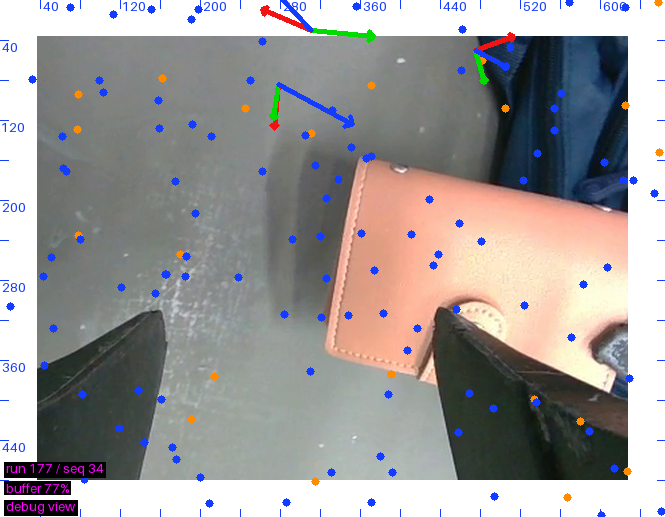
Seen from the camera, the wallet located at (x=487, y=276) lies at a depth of 19 cm.
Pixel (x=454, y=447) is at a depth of 13 cm.
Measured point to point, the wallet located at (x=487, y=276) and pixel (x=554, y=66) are 13 cm apart.
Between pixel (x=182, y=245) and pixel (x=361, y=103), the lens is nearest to pixel (x=182, y=245).
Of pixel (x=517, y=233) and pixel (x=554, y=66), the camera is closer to pixel (x=517, y=233).
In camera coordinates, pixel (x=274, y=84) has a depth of 20 cm.
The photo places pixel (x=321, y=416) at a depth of 25 cm.
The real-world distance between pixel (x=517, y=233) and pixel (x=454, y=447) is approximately 9 cm.
